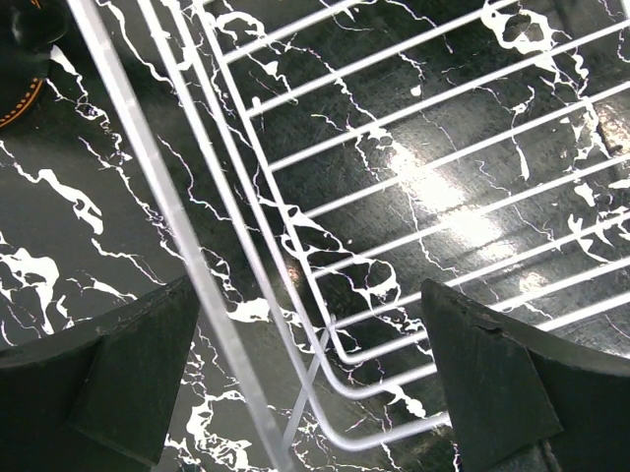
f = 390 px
Point 273,307 is less than 4 inches from camera, true? Answer: nope
Based on this photo, what's the distance between point 210,435 and point 313,66, in inches? Round it. Answer: approx. 9 inches
How much distance separates the camera from point 210,435, in inches? Round it. Answer: approx. 9 inches
